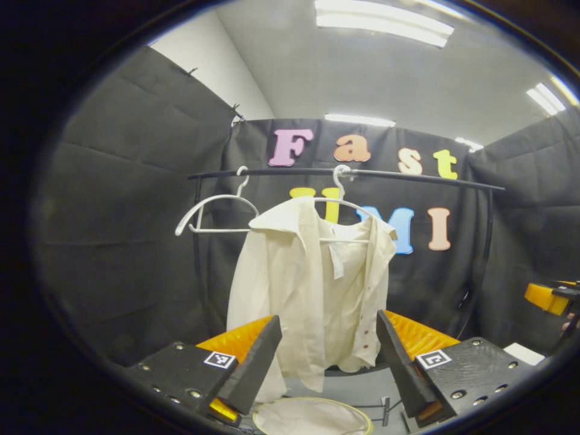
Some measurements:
> More than 50 cm between the camera and the cream shirt? Don't guess: give 'not visible' if it isn't shown.
No
> how far is it point x=355, y=98 to point x=322, y=126
Answer in centimeters. Just the number.
174.4
